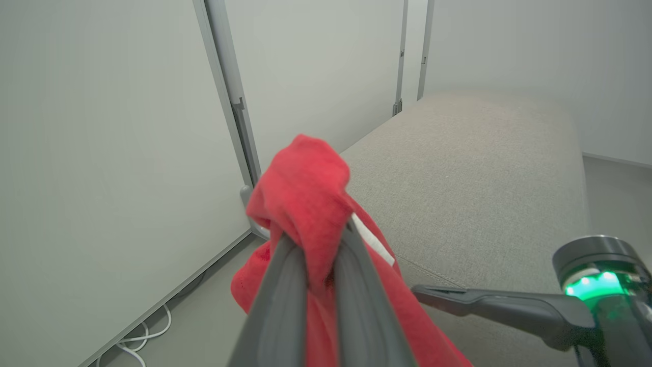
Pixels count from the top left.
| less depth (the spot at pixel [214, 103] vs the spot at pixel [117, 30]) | spot at pixel [117, 30] |
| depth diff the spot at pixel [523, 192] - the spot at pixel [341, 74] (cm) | -56.0 |
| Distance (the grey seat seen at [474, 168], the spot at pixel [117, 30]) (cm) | 75.2 |
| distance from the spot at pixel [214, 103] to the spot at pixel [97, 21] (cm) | 26.7 |
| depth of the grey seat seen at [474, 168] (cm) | 52.7 |
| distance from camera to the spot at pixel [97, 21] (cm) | 41.1 |
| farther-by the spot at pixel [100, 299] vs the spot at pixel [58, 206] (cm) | 9.4 |
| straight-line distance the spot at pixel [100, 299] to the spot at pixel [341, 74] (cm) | 101.9 |
